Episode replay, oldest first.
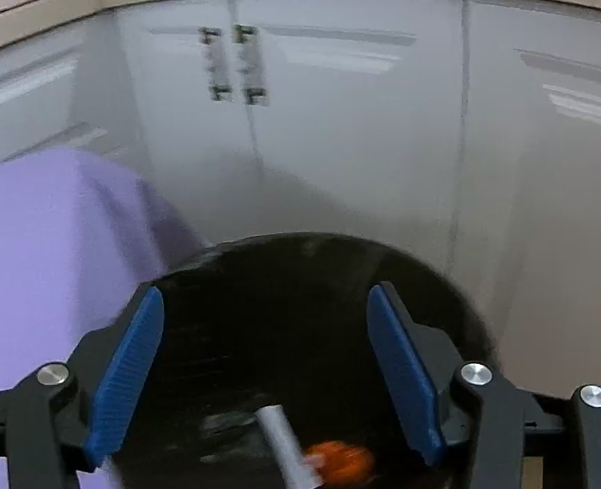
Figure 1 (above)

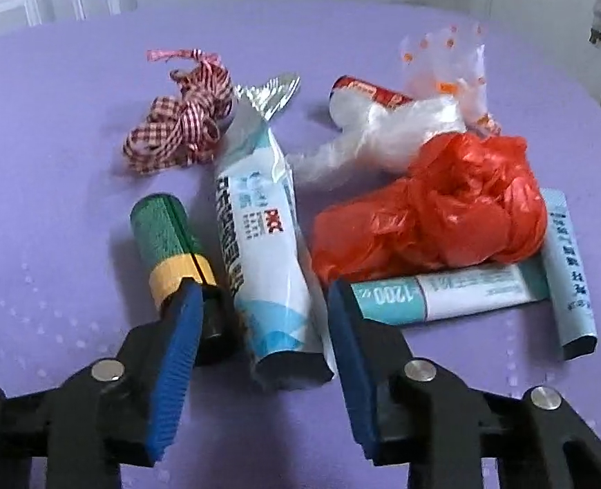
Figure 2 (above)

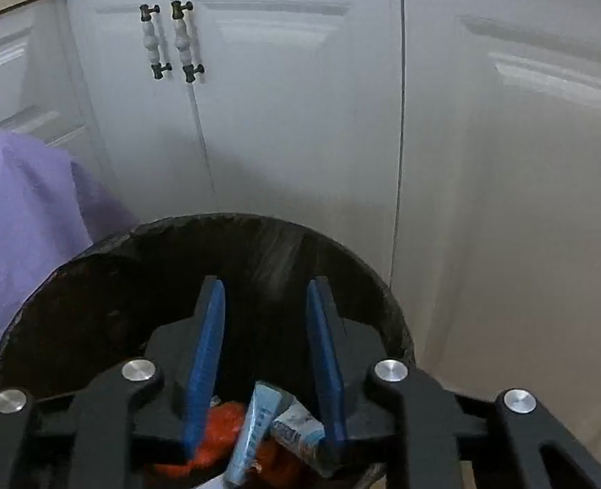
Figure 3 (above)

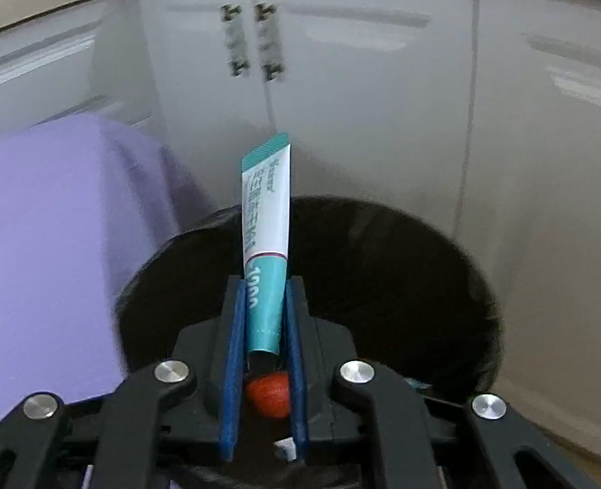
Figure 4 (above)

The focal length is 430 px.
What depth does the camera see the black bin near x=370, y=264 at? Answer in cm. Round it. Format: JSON {"result_cm": 38}
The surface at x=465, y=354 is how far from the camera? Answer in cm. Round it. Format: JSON {"result_cm": 28}
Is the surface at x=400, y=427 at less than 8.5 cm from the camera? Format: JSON {"result": true}
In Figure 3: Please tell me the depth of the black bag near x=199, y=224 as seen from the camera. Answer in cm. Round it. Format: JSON {"result_cm": 34}
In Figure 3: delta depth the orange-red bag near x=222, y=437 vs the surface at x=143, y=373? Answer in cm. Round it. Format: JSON {"result_cm": 23}
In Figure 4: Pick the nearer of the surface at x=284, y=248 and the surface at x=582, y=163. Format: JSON {"result": "surface at x=284, y=248"}
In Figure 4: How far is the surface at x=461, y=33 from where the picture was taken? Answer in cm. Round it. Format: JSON {"result_cm": 38}
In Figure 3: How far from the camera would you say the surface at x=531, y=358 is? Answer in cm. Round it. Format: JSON {"result_cm": 45}
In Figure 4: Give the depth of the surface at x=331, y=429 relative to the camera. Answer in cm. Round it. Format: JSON {"result_cm": 7}
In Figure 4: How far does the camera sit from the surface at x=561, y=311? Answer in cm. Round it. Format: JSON {"result_cm": 46}
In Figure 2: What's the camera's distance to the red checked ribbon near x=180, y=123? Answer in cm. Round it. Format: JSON {"result_cm": 20}
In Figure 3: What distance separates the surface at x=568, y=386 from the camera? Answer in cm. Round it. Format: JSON {"result_cm": 43}
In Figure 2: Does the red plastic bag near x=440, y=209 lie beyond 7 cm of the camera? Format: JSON {"result": true}
